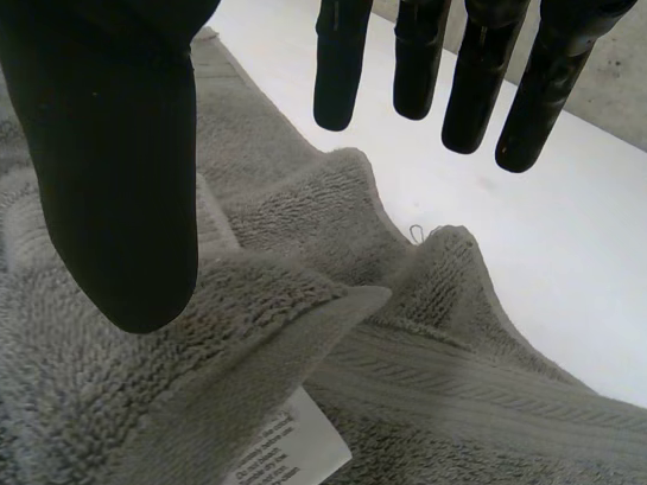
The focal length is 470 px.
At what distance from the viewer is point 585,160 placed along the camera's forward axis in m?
0.52

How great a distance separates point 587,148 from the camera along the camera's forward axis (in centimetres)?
54.6

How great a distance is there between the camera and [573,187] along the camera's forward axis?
457 mm

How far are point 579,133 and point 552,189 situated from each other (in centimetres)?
19.3

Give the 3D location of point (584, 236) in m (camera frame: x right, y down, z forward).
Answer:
(0.228, -0.005, 0.402)

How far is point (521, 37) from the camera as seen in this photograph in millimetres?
634

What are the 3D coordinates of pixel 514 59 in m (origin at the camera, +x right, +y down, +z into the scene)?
(0.269, -0.257, 0.650)

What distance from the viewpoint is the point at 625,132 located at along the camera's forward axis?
1.981 feet

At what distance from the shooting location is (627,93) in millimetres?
587

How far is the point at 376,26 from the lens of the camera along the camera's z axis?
0.69m

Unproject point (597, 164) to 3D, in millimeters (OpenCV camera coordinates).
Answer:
(309, -88, 517)

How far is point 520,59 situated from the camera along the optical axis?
645 millimetres

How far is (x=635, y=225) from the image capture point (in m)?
0.44
